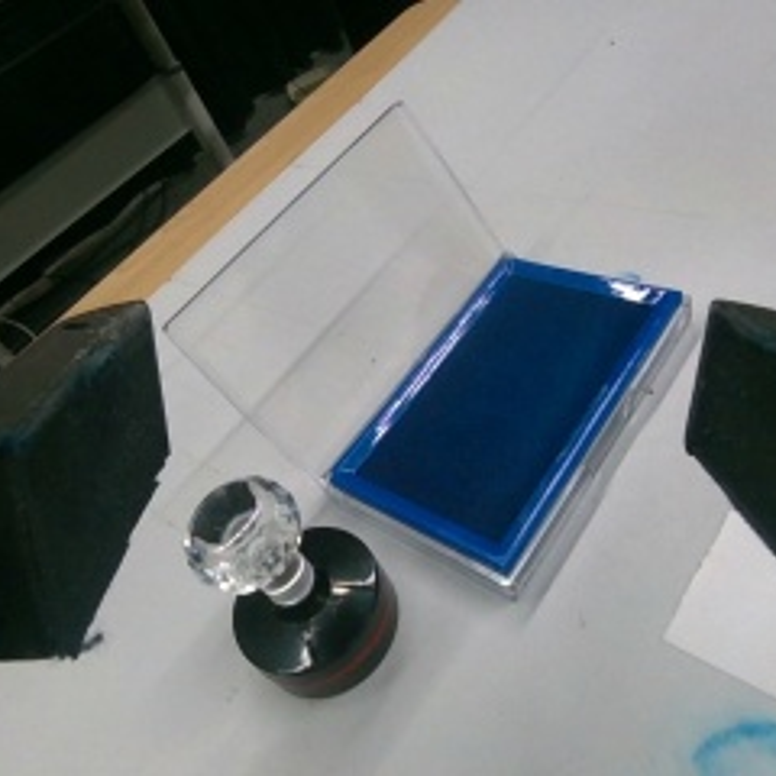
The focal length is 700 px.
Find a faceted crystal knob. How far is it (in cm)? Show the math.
Pixel: (240, 544)
Endpoints: (241, 591), (272, 483)
Size in the image = √((272 − 241)² + (591 − 483)²) = 112 px
True size ≈ 3.1 cm
Depth = focal length × true size ÷ size in the image = 700 × 3.1 ÷ 112 = 19.4 cm
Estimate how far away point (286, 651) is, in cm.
22.0
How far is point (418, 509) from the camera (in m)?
0.249
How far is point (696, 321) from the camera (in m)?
0.280
